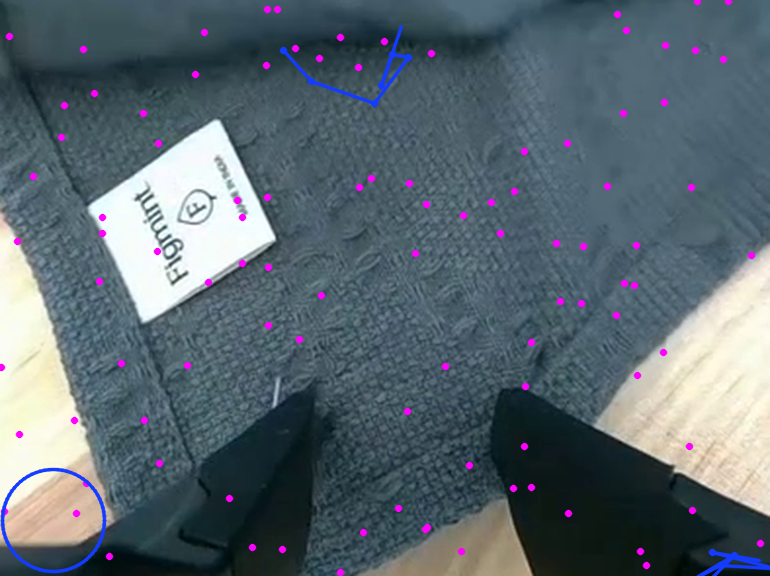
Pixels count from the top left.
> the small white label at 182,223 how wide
About 29mm.
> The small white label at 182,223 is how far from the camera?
About 113mm.
